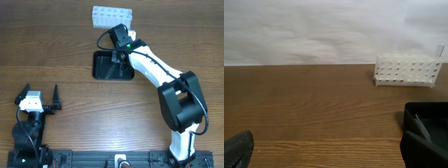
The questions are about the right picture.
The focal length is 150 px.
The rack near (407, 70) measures 98mm across.
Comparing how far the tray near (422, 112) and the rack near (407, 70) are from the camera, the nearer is the tray.
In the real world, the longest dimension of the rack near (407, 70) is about 188mm.
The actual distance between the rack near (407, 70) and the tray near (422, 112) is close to 155mm.
